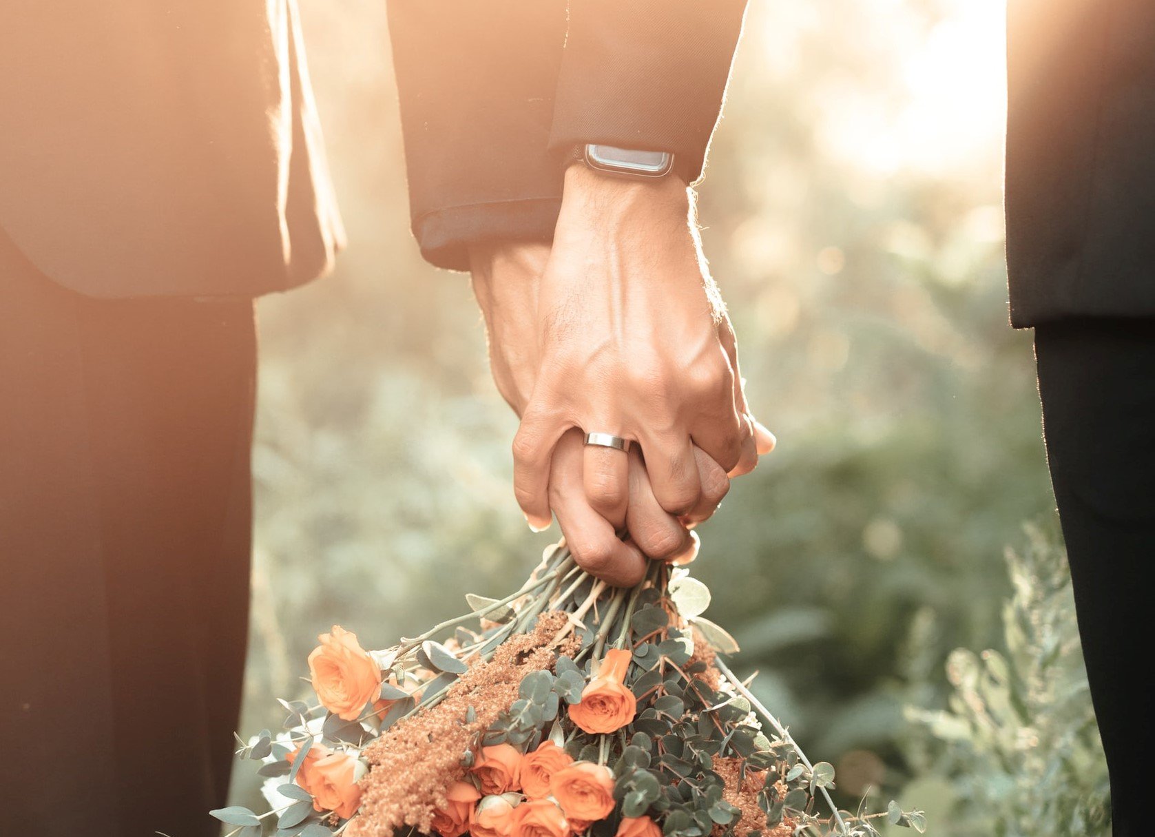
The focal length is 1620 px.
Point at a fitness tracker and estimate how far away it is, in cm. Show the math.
Location: (625, 160)
Edge pixels: (571, 155), (672, 167)
Span in the image = √((672 - 571)² + (167 - 155)²) = 102 px
True span ≈ 4.5 cm
Depth = focal length × true span / span in the image = 1620 × 4.5 / 102 = 71.5 cm
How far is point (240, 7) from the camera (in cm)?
79.3
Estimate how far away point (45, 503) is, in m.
0.73
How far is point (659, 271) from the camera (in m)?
0.72
